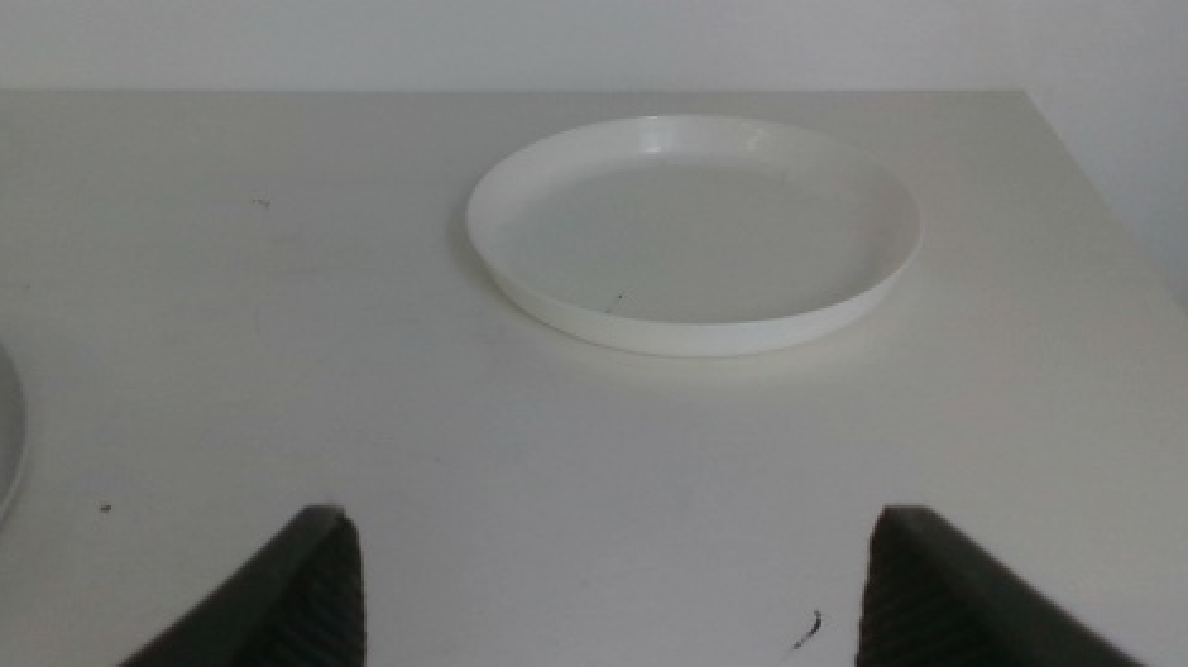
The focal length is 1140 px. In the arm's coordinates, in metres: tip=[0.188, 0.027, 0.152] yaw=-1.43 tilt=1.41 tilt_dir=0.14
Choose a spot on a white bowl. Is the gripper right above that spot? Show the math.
White bowl: pixel (696, 231)
Where the gripper would land: below the image
Gap right in the image ~ 0.048 m
Gap up in the image ~ 0.347 m
Image right, in the arm's axes = (cos(yaw), sin(yaw)) = (cos(-1.43), sin(-1.43)) = (0.140, -0.990)
Image up, in the arm's axes = (-sin(yaw), cos(yaw)) = (0.990, 0.140)
Move = gap right * image right + gap up * image up = 0.048 * (0.140, -0.990) + 0.347 * (0.990, 0.140) = (0.350, 0.001) m
Target = tip + move = (0.188, 0.027) + (0.350, 0.001) = (0.538, 0.028) m
Length of the move = sqrt(0.350**2 + 0.001**2) = 0.350 m
Lined up (within 0.02 m)? 0.350 >= 0.02, so no
